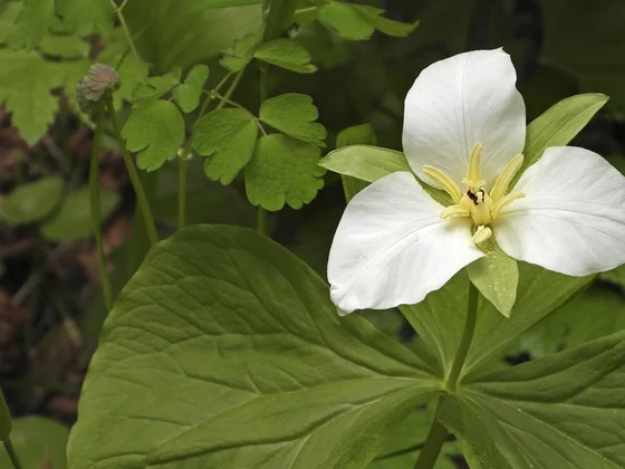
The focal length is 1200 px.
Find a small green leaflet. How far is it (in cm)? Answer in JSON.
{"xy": [282, 172], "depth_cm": 32.8}
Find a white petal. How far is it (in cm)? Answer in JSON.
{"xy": [395, 247], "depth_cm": 28.9}
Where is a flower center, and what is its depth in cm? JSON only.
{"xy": [478, 193], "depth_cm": 30.2}
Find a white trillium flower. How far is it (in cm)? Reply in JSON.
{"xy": [480, 192], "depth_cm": 30.3}
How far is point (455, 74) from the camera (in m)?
0.305
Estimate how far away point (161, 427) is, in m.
0.331
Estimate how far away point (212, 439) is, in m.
0.327
